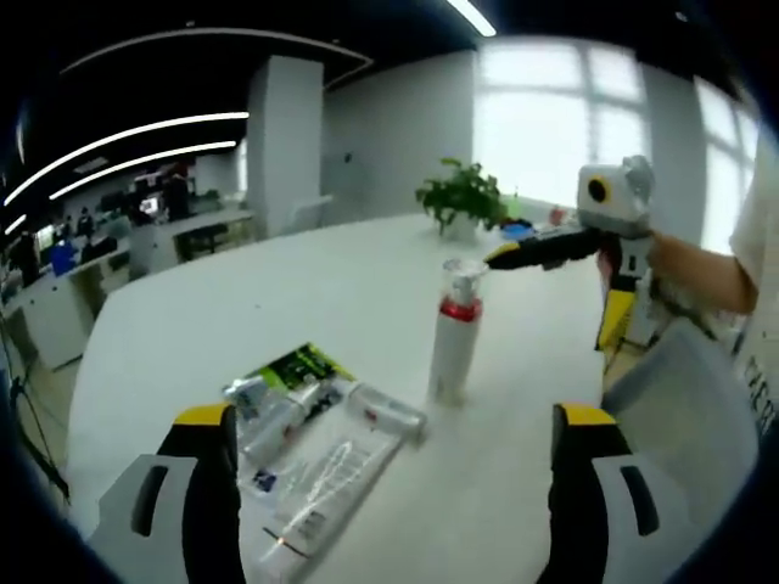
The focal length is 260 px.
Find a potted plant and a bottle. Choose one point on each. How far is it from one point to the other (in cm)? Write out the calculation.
Potted plant: pixel (460, 201), depth ≈ 93.1 cm
Bottle: pixel (458, 321), depth ≈ 23.6 cm
Difference in the image plane ≈ 42.0 cm
Depth difference = 93.1 − 23.6 = 69.5 cm
Straight-line distance = √(difference in the image plane² + depth difference²) = √(42.0² + 69.5²) = 81.2 cm
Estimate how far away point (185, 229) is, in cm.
172.8
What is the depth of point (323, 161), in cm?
352.3
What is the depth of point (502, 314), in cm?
49.1
